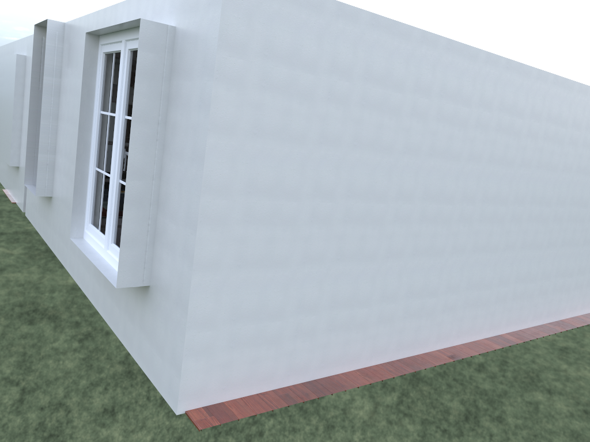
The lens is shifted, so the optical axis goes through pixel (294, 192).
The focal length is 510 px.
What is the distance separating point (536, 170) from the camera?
18.8 ft

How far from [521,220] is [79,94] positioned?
5255mm

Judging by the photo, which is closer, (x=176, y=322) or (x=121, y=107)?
(x=176, y=322)

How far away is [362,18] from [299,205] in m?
1.49

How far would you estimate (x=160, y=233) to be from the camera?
386 cm

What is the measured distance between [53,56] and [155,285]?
4.24 meters

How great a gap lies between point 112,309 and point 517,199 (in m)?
4.33

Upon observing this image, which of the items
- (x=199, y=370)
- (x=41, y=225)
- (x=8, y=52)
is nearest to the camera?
(x=199, y=370)

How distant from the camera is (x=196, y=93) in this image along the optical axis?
3.43 m

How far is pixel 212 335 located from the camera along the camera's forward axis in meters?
3.59

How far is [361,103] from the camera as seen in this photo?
4.01 m

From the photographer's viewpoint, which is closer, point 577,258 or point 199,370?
point 199,370

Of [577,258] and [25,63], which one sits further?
[25,63]

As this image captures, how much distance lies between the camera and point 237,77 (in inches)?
131

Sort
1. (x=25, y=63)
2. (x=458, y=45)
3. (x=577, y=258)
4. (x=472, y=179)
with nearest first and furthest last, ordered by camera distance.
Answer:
(x=458, y=45), (x=472, y=179), (x=577, y=258), (x=25, y=63)

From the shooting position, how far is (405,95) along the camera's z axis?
4.28 metres

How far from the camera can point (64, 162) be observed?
6.45 m

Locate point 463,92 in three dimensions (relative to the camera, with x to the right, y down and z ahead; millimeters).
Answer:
(1560, -928, 4722)

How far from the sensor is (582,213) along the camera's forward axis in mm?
6573

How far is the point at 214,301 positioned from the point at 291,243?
28.3 inches

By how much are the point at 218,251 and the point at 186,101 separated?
3.51 ft

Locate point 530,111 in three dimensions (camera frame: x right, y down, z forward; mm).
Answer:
(2514, -866, 5436)

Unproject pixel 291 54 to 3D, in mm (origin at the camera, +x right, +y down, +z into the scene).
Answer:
(-26, -962, 3548)
